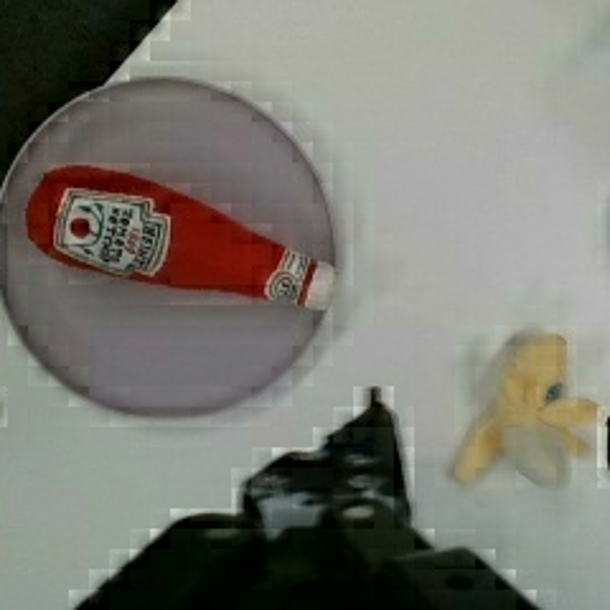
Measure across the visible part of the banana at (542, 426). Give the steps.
True size ≈ 7.9 cm
Edges: (497, 402), (588, 452)
Size in pixels = √((588 - 497)² + (452 - 402)²) = 104 px
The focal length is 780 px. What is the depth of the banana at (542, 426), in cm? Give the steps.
Distance = focal length · true size / size in pixels = 780 · 7.9 / 104 = 59.2 cm
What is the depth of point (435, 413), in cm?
59.3
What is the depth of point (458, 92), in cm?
59.7
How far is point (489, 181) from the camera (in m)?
0.597
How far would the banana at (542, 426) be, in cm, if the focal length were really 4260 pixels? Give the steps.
Distance = focal length · true size / size in pixels = 4260 · 7.9 / 104 = 323.6 cm
